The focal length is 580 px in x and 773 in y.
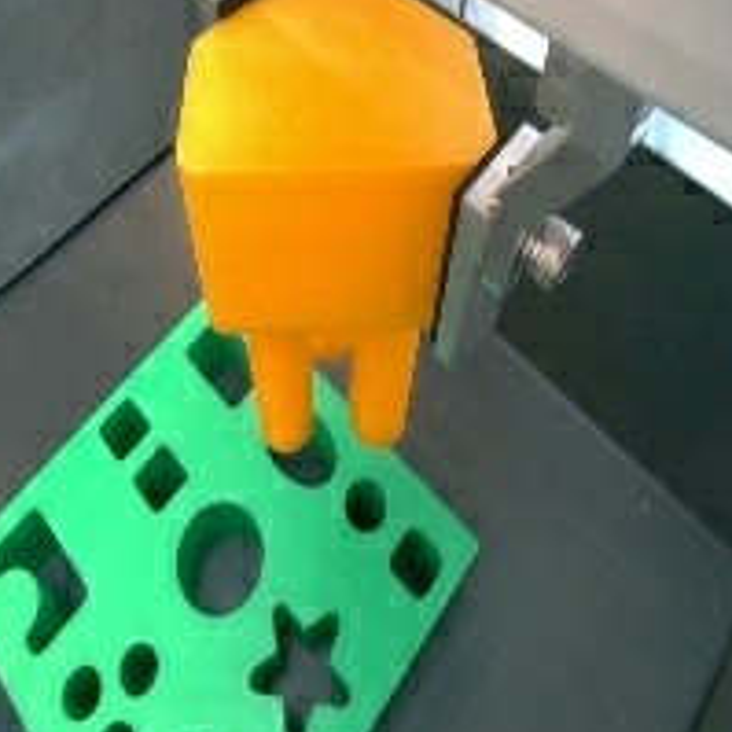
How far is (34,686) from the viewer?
1.018ft

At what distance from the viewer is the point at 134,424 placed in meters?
0.400

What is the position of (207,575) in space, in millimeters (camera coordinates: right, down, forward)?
(-107, 106, 383)

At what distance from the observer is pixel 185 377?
15.47 inches

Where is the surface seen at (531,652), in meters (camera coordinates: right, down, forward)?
(0.105, 0.138, 0.380)

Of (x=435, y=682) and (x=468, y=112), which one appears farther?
(x=435, y=682)

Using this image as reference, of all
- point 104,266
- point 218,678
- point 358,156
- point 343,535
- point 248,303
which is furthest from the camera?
point 104,266

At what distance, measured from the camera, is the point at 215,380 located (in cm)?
44.7

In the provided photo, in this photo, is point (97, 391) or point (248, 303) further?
point (97, 391)

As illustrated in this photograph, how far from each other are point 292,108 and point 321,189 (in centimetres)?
1.5

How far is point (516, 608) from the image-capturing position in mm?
391

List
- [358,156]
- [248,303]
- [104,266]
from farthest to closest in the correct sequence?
1. [104,266]
2. [248,303]
3. [358,156]

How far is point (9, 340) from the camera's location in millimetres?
453

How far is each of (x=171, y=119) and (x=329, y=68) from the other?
487 millimetres

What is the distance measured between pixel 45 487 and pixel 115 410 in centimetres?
5.7

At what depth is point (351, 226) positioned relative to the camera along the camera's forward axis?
0.118 meters

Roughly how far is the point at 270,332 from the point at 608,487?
35.3 cm

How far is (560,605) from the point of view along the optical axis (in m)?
0.393

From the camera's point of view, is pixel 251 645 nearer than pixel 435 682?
Yes

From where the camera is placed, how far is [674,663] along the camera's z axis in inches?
15.09

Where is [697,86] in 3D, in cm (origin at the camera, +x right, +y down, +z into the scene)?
(3.7, -2.4, 6.6)

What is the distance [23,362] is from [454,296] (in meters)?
0.440

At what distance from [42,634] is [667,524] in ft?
1.367
